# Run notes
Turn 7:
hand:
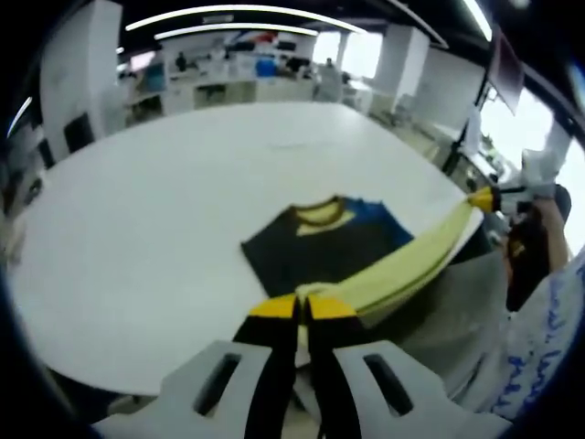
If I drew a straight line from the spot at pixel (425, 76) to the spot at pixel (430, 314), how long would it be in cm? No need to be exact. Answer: ~526cm.
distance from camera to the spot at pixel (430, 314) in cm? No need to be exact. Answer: ~28cm.
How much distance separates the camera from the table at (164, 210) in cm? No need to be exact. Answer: ~37cm.
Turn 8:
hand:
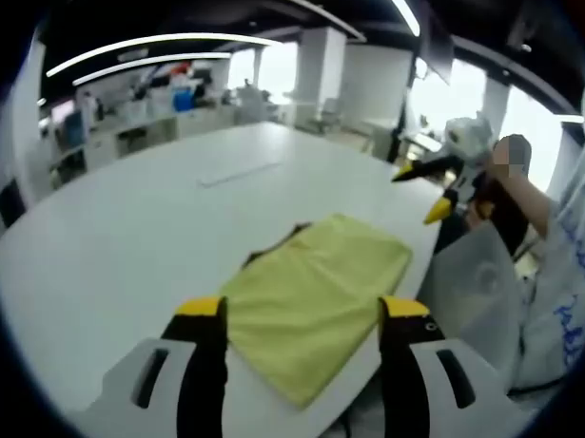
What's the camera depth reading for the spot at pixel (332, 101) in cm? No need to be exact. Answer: ~363cm.
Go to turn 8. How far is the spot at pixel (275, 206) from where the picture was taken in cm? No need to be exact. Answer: ~49cm.
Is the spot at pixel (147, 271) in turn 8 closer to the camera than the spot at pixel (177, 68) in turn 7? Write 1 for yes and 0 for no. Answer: 1
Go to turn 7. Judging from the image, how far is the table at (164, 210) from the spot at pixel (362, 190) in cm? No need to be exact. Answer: ~51cm.
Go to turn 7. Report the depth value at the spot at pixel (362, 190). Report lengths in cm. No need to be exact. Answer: ~52cm.
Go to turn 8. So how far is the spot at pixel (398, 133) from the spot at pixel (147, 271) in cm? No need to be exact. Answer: ~117cm.
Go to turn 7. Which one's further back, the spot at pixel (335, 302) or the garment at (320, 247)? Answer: The garment at (320, 247).
